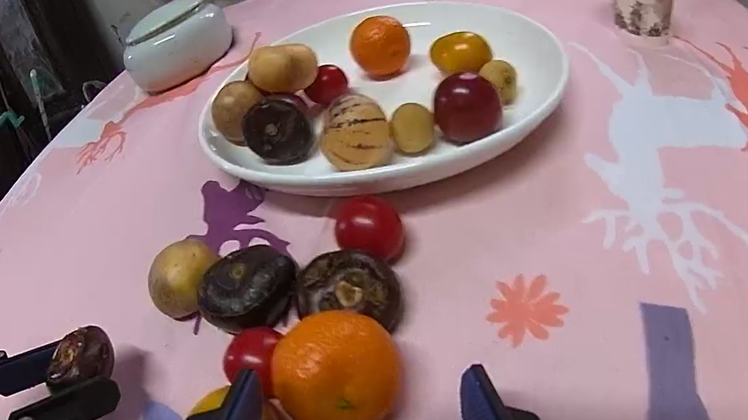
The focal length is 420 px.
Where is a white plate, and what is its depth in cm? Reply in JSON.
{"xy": [518, 41], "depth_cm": 26.6}
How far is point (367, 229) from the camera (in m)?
0.182
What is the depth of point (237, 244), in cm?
22.6
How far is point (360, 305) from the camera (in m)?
0.163
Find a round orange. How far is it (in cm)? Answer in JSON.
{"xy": [336, 363], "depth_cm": 13.3}
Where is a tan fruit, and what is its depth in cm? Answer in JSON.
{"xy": [178, 268], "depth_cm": 19.2}
